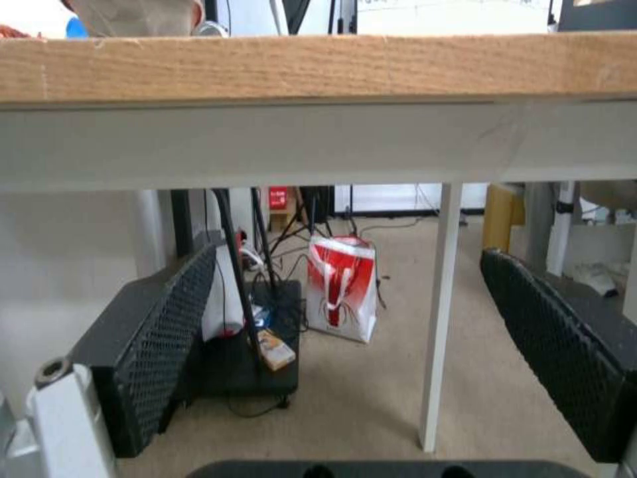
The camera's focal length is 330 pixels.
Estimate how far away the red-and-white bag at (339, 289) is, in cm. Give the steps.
Physical size ≈ 29.6 cm
Edges: (306, 289), (375, 289)
Size in the image = 375 − 306 = 69 px
Distance = focal length × physical size / size in the image = 330 × 29.6 / 69 = 141.6 cm
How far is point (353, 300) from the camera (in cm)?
132.5
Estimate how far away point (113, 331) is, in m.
0.074
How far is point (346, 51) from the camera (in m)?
0.146
